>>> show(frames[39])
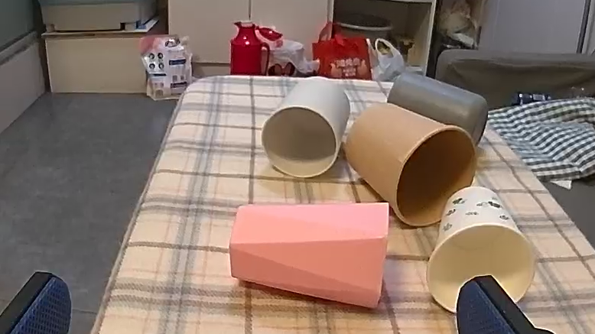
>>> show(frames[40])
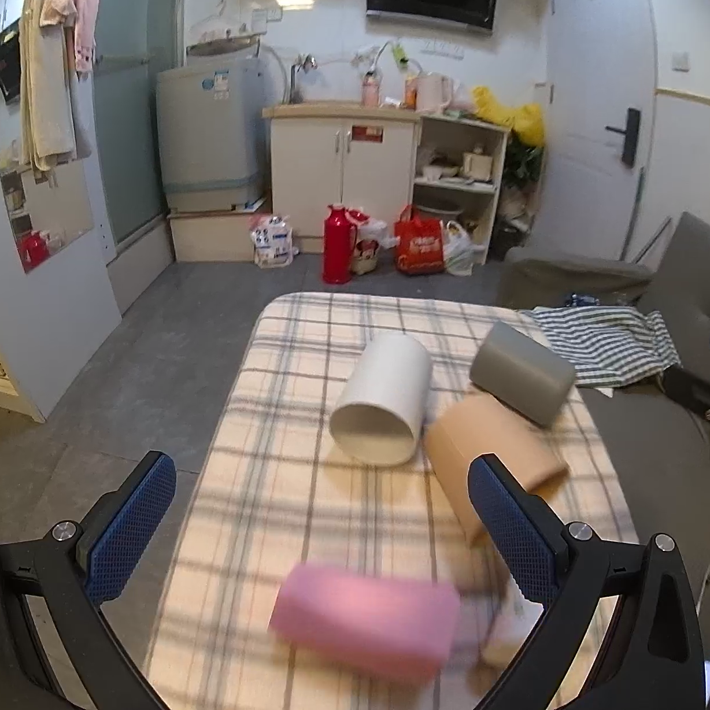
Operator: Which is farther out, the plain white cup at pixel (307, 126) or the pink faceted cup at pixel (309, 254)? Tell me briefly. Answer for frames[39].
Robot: The plain white cup sits farther back.
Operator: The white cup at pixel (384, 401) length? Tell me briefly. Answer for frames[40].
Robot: I'd guess 11.9 centimetres.
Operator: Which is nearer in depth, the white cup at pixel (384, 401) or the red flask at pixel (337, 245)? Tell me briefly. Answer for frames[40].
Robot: The nearer one is the white cup.
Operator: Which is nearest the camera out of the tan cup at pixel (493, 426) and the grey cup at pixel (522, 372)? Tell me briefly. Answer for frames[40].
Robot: The tan cup, I think.
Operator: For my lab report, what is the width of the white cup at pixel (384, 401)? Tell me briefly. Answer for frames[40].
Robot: That'd be about 6.8 centimetres.
